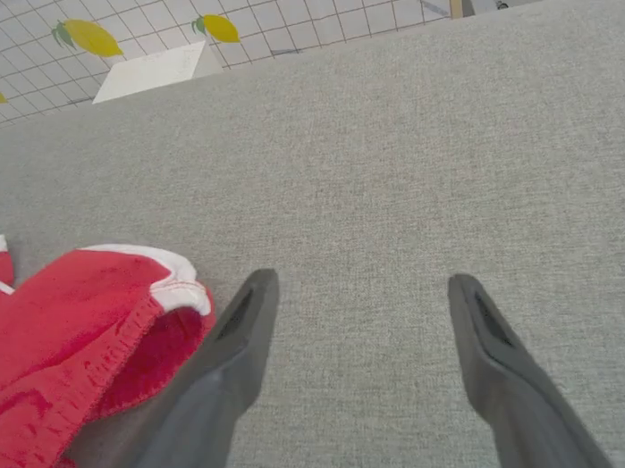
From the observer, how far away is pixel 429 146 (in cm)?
22.9

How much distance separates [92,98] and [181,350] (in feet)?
3.272

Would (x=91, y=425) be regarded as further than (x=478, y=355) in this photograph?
Yes

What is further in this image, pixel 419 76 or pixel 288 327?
pixel 419 76

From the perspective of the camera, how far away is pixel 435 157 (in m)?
0.223

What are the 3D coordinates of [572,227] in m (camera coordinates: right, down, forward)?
(0.110, -0.003, 0.178)

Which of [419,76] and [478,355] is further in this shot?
[419,76]

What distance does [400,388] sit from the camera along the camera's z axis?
0.541ft

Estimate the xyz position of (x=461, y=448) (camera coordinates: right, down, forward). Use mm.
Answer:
(52, 74, 147)

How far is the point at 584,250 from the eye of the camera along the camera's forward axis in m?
0.170

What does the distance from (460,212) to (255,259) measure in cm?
10.2

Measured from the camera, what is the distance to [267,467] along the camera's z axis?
16.7 centimetres

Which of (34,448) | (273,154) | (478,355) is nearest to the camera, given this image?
(478,355)

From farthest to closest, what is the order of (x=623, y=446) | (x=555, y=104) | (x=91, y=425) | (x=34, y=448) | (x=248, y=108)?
1. (x=248, y=108)
2. (x=555, y=104)
3. (x=91, y=425)
4. (x=34, y=448)
5. (x=623, y=446)

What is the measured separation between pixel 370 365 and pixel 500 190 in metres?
0.100

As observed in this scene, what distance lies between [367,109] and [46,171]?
0.800ft

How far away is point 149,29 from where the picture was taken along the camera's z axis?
857 mm

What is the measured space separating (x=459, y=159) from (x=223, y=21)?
29.28 inches

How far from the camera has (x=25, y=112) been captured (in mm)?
1077

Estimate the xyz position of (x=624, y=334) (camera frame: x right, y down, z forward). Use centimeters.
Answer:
(11.2, 3.6, 14.8)

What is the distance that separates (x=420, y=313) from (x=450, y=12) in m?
0.734

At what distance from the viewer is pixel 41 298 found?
0.687 feet

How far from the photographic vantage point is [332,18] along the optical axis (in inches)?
31.30
